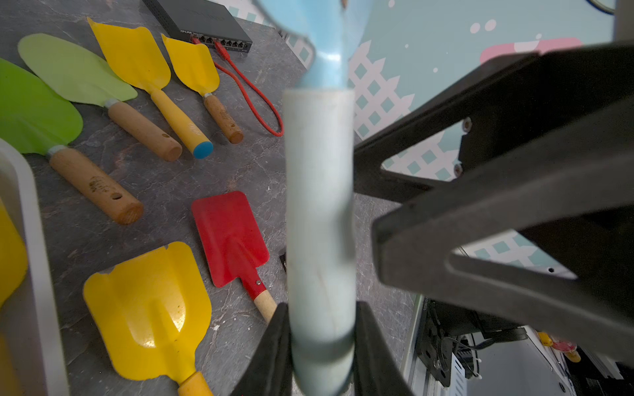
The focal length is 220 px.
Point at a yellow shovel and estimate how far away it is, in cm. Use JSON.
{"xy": [148, 304], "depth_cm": 17.6}
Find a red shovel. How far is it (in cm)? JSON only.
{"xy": [236, 252], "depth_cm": 24.6}
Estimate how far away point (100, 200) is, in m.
0.18
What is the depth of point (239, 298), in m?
0.23
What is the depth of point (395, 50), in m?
0.59
